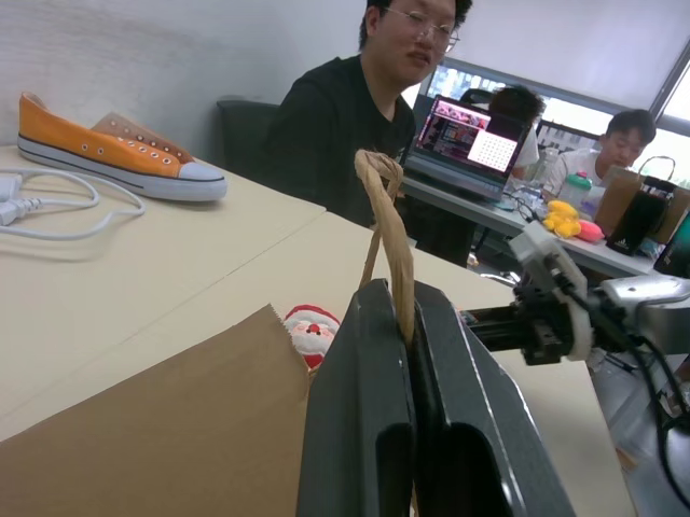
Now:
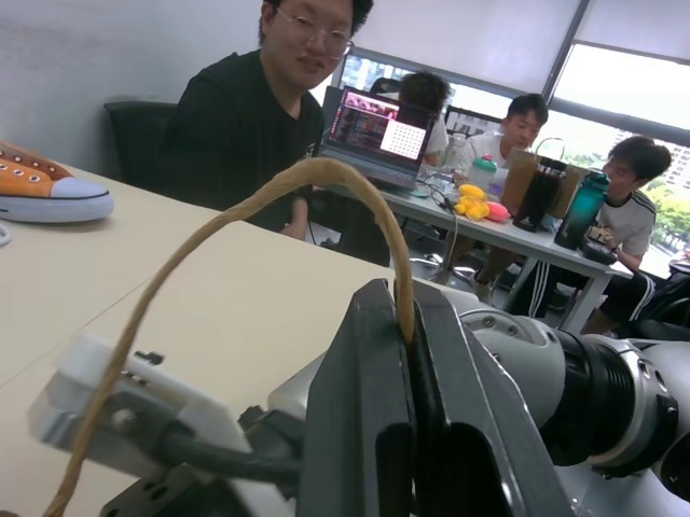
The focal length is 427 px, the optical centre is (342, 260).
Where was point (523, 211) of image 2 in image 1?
[619, 233]
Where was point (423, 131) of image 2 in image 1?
[514, 144]
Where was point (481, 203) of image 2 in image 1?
[572, 220]
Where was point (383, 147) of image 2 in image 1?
[470, 157]
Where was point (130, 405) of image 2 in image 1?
moved
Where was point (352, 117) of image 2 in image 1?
[441, 126]
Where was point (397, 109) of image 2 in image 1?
[488, 119]
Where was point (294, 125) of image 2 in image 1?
[388, 127]
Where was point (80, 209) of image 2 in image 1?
[199, 191]
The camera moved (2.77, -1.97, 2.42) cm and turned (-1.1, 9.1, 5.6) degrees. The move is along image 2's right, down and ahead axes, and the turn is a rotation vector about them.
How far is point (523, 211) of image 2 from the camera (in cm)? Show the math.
In image 1: (619, 233)
Lens distortion: small
Corrected for the turn = (619, 233) rotated by (1.1, -9.1, -5.6) degrees = (528, 206)
Disparity in x = 528 − 523 = 5 px, too small to triangulate
Depth ≈ 119.6 cm
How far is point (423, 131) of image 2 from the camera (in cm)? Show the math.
In image 1: (514, 144)
Lens distortion: small
Corrected for the turn = (514, 144) rotated by (1.1, -9.1, -5.6) degrees = (428, 128)
Disparity in x = 428 − 423 = 5 px, too small to triangulate
Depth ≈ 134.1 cm
